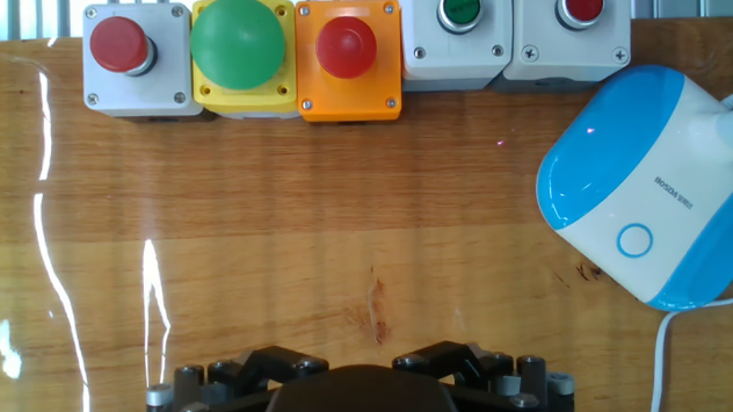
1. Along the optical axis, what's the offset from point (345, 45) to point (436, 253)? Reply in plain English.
Point (436, 253) sits 9 cm further back.
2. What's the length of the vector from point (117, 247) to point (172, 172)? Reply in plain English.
About 7 cm, straight-line.
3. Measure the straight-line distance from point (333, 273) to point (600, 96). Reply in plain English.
Close to 25 cm.
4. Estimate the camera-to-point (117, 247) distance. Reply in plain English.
The camera is 42 cm from point (117, 247).
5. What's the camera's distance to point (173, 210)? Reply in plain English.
Looks like 42 cm.
